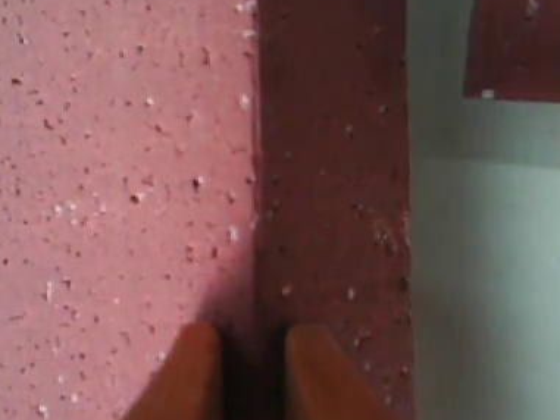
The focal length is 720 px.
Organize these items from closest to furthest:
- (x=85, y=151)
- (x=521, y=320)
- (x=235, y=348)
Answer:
(x=235, y=348)
(x=85, y=151)
(x=521, y=320)

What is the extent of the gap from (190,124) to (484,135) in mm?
117

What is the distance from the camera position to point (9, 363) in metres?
0.15

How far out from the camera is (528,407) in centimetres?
20.7

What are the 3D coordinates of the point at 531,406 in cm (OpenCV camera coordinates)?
(6.9, 5.4, 20.6)

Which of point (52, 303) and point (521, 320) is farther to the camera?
point (521, 320)

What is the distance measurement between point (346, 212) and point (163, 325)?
38 mm

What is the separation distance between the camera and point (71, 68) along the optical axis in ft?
0.45

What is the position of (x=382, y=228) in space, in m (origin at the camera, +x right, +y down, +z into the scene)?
(0.020, 0.003, 0.139)

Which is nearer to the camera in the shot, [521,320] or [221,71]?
[221,71]

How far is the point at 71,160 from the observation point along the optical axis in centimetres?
13.8

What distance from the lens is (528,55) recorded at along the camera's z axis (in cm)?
15.6

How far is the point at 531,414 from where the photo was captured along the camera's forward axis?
20.6 centimetres

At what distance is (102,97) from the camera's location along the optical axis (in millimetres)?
132

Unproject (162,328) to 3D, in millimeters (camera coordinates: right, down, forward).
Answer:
(-20, 20, 125)

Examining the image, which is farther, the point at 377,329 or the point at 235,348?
the point at 377,329

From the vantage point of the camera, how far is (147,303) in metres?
0.13

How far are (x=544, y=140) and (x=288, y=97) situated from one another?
106mm

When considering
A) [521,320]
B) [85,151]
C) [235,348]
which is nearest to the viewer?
[235,348]

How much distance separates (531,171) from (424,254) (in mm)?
42

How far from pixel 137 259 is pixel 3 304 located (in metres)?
0.04

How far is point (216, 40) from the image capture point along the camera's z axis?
0.381ft

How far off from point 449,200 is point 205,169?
0.389ft
